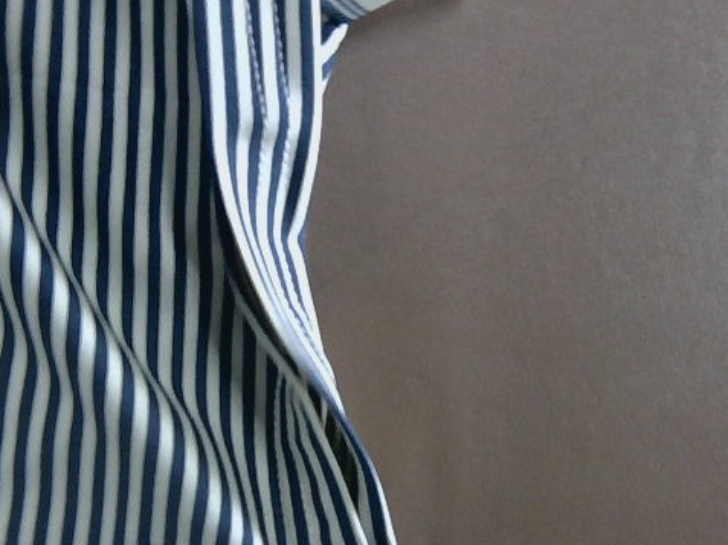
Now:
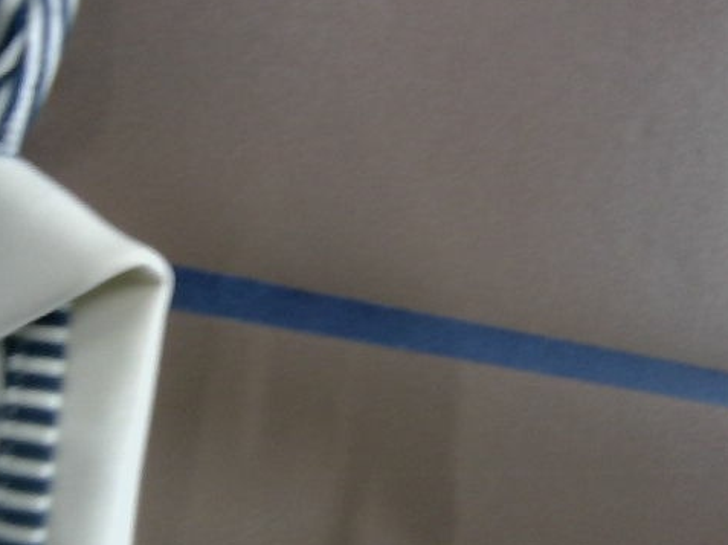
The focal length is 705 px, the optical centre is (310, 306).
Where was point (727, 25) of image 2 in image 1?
out of view
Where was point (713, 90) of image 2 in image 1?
out of view
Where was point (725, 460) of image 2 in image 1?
out of view
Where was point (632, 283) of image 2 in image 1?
out of view
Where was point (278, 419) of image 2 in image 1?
out of view
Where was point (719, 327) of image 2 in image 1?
out of view
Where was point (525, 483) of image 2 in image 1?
out of view
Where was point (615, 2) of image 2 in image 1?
out of view
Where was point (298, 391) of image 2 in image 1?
out of view
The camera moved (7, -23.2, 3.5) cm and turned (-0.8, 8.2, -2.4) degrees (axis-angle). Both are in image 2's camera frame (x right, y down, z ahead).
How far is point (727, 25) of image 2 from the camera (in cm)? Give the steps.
In image 1: out of view, so can't triangulate
Estimated depth ≈ 20.5 cm
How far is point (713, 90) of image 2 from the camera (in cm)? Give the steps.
In image 1: out of view, so can't triangulate
Estimated depth ≈ 20.5 cm
